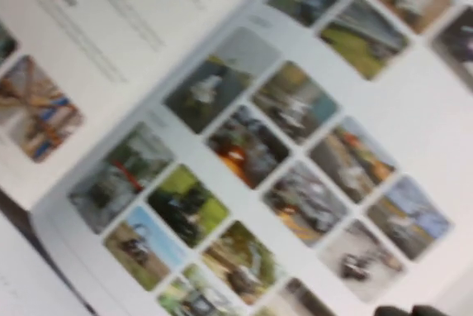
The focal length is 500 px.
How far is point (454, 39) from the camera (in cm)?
25.3
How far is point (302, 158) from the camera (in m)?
0.256
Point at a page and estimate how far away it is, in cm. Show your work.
Pixel: (286, 193)
Opposite edges: (189, 62), (422, 302)
Span in pixels = √((422 − 189)² + (302 − 62)²) = 334 px
Physical span ≈ 18.2 cm
Distance from the camera = focal length × physical span / span in pixels = 500 × 18.2 / 334 = 27.2 cm
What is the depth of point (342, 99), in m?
0.256
